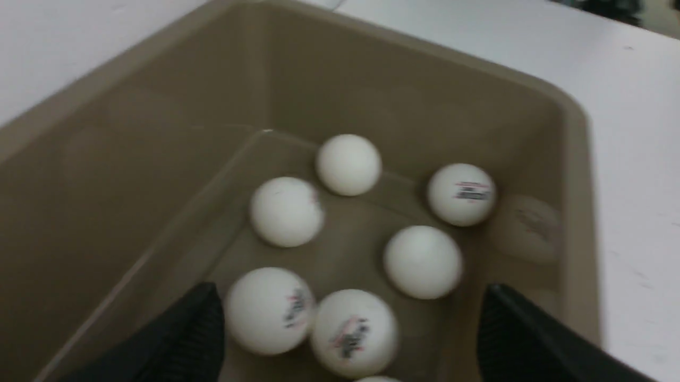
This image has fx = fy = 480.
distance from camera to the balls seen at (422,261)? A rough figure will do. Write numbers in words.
Two hundred sixty-two millimetres

